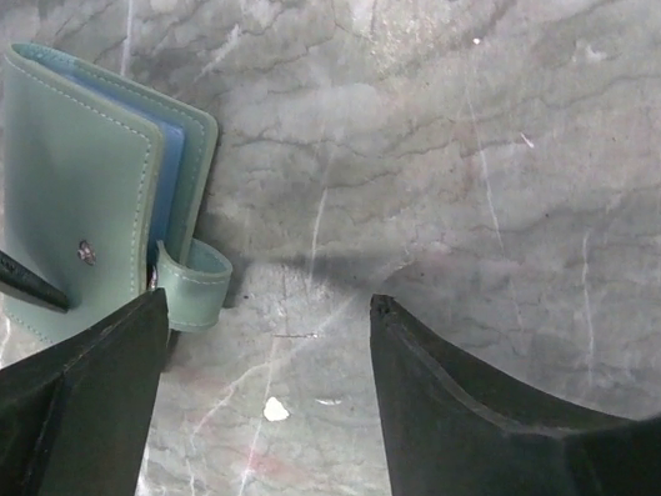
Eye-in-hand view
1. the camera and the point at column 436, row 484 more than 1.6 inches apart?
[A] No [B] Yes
B
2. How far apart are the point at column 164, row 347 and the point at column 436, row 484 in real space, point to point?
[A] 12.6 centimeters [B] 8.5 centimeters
B
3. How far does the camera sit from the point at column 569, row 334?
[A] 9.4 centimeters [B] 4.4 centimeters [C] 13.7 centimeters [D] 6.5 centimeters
C
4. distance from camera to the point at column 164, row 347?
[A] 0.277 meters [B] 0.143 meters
B
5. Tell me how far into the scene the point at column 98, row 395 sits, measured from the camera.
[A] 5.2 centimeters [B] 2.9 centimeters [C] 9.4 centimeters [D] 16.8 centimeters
C
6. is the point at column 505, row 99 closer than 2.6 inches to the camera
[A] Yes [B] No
B
